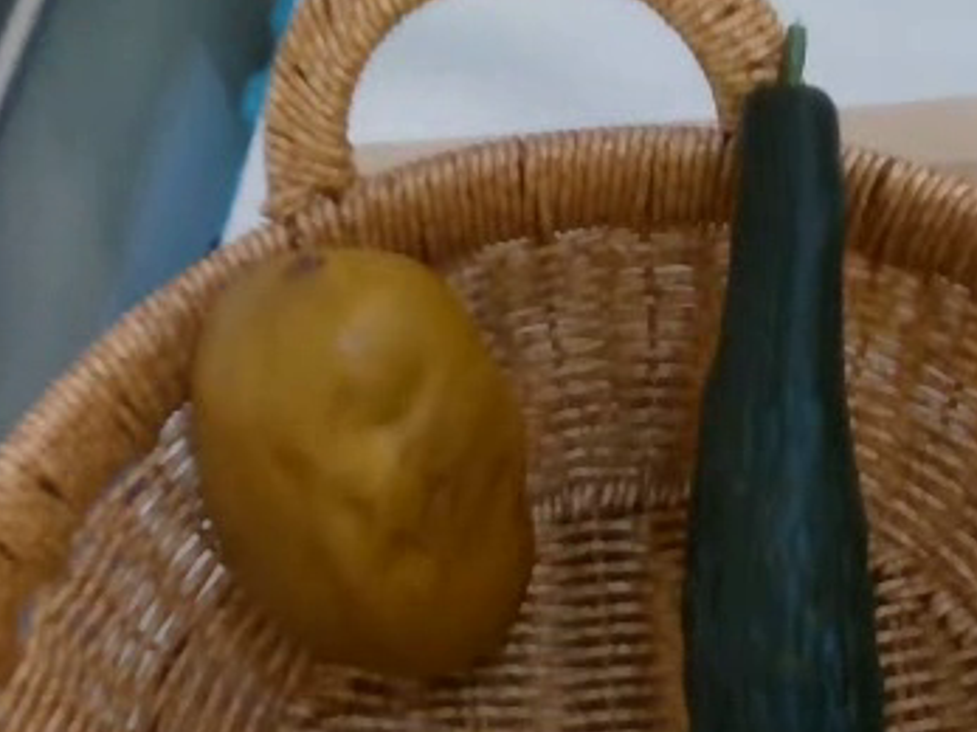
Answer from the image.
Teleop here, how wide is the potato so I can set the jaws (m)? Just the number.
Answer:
0.063
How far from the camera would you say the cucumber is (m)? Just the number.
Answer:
0.295
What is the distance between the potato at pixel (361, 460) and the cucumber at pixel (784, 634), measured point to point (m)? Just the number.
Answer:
0.082
